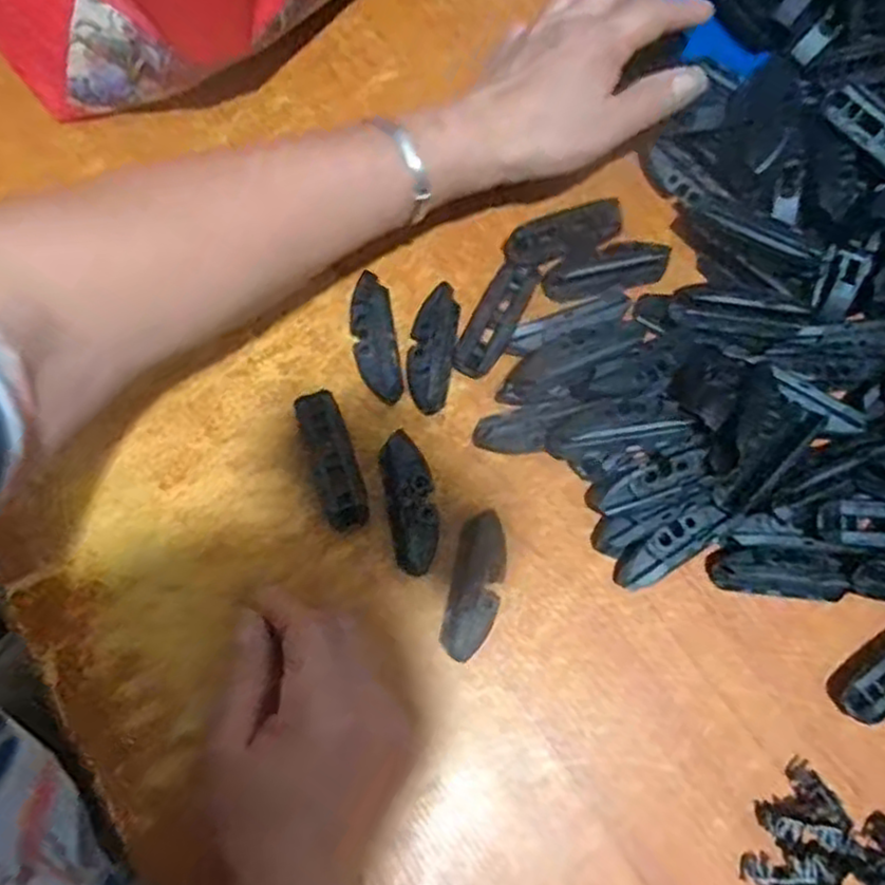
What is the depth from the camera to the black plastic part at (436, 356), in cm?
39.9
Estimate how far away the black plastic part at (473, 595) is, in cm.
36.6
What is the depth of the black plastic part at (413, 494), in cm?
37.4
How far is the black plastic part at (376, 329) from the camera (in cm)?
39.8
